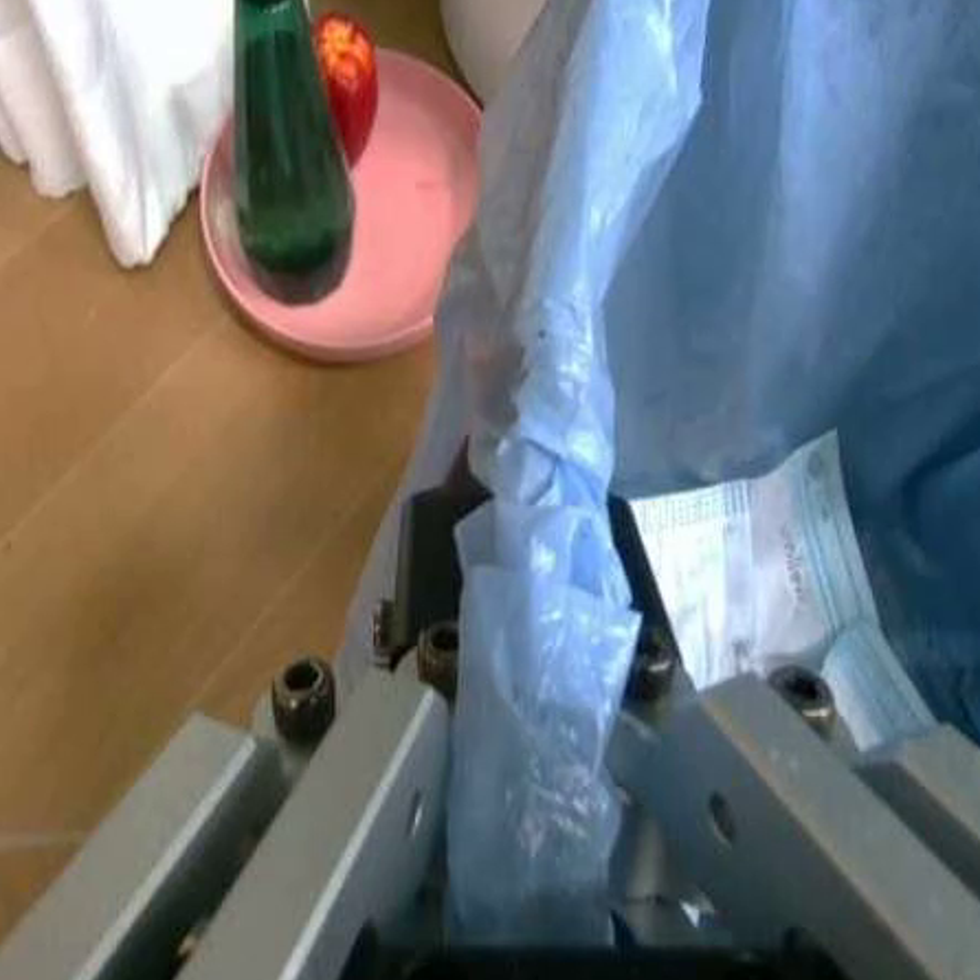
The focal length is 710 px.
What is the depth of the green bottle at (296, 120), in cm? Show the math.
True size: about 5.5 cm
Edges: (235, 123), (332, 119)
Size in the image = sqrt((332 - 235)^2 + (123 - 119)^2) = 97 px
Distance = focal length * true size / size in the image = 710 * 5.5 / 97 = 40.3 cm
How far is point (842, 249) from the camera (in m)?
0.196
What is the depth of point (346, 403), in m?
0.460
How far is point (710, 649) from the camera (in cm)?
24.1
